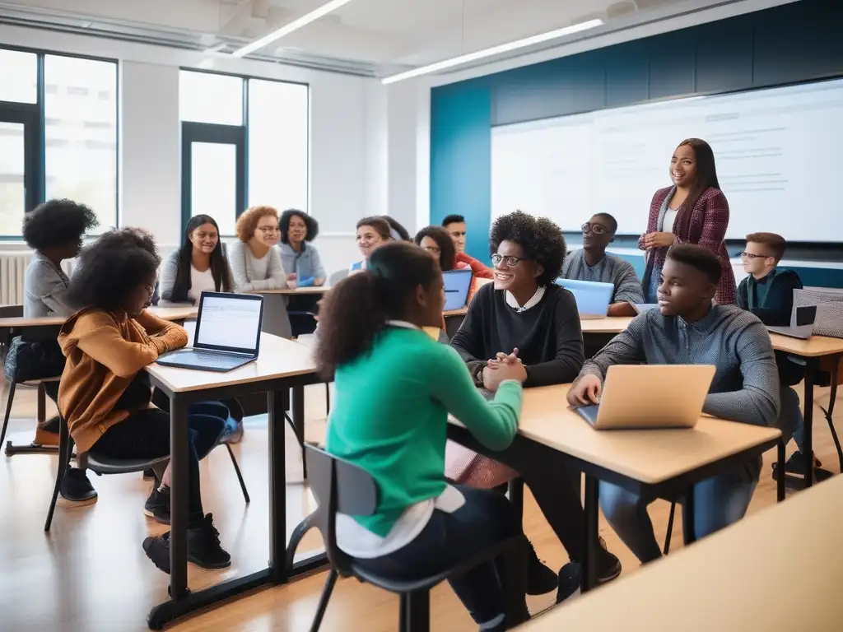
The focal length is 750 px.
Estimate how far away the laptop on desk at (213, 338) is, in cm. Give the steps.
Opposite edges: (157, 359), (257, 359)
Actual size ≈ 36.8 cm
Size in pixels = 257 - 157 = 100 px
Distance from the camera = focal length · actual size / size in pixels = 750 · 36.8 / 100 = 276.0 cm
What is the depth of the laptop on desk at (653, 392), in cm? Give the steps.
Opposite edges: (574, 408), (702, 408)
Actual size ≈ 28.9 cm
Size in pixels = 702 - 574 = 128 px
Distance from the camera = focal length · actual size / size in pixels = 750 · 28.9 / 128 = 169.3 cm
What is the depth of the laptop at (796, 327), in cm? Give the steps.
Opposite edges: (767, 327), (813, 327)
Actual size ≈ 21.3 cm
Size in pixels = 813 - 767 = 46 px
Distance from the camera = focal length · actual size / size in pixels = 750 · 21.3 / 46 = 347.3 cm
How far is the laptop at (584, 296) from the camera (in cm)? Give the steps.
Opposite edges: (555, 282), (614, 288)
Actual size ≈ 28.7 cm
Size in pixels = √((614 - 555)² + (288 - 282)²) = 59 px
Distance from the camera = focal length · actual size / size in pixels = 750 · 28.7 / 59 = 364.8 cm
